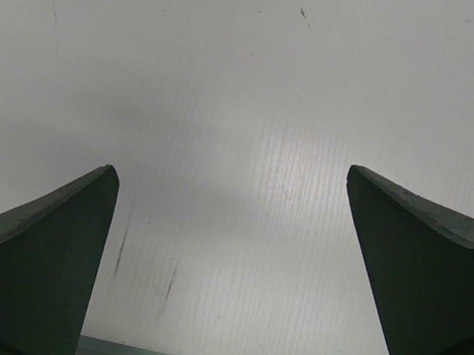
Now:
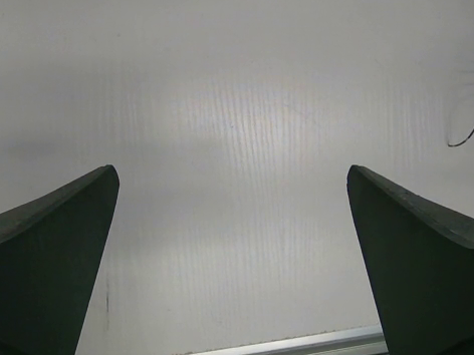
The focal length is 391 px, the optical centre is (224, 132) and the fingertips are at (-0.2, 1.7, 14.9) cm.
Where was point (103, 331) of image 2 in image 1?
[158, 315]
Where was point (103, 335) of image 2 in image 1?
[157, 319]
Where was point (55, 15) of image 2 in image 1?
[204, 24]
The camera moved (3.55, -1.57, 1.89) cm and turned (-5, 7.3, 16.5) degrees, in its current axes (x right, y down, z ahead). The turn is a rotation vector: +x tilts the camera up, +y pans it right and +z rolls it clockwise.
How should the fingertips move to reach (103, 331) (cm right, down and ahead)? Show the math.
Same point in image 1: (158, 315)
Lens distortion: small
With the camera's turn undone = (158, 315) rotated by (5, -7.3, -16.5) degrees = (159, 296)
Parallax in x = 159 - 103 = 56 px
Pixels from centre = 159 - 224 = -65 px
Depth = (focal length * move right - pixels from centre * move ahead) / parallax = (391 * 3.55 - (-65) * 1.89) / 56 = (1388.05 - (-122.85)) / 56 = 1510.9 / 56 = 27.0 cm
Right of the camera = (x - centre x) * depth / focal length = (103 - 224) * 27.0 / 391 = -8.4 cm
Down from the camera = (y - centre y) * depth / focal length = (331 - 132) * 27.0 / 391 = 13.7 cm
From the fingertips = (right, down, depth) - fingertips = (-8.4, 13.7, 27.0) - (-0.2, 1.7, 14.9) = (-8.2, 12.0, 12.1) cm
Would the fingertips close on that exact spot? no
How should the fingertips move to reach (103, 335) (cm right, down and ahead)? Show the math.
Same point in image 1: (157, 319)
Lens distortion: small
With the camera's turn undone = (157, 319) rotated by (5, -7.3, -16.5) degrees = (160, 300)
Parallax in x = 160 - 103 = 57 px
Pixels from centre = 160 - 224 = -64 px
Depth = (focal length * move right - pixels from centre * move ahead) / parallax = (391 * 3.55 - (-64) * 1.89) / 57 = (1388.05 - (-120.96)) / 57 = 1509.01 / 57 = 26.5 cm
Right of the camera = (x - centre x) * depth / focal length = (103 - 224) * 26.5 / 391 = -8.2 cm
Down from the camera = (y - centre y) * depth / focal length = (335 - 132) * 26.5 / 391 = 13.8 cm
From the fingertips = (right, down, depth) - fingertips = (-8.2, 13.8, 26.5) - (-0.2, 1.7, 14.9) = (-8.0, 12.1, 11.6) cm
Would the fingertips close on that exact spot? no
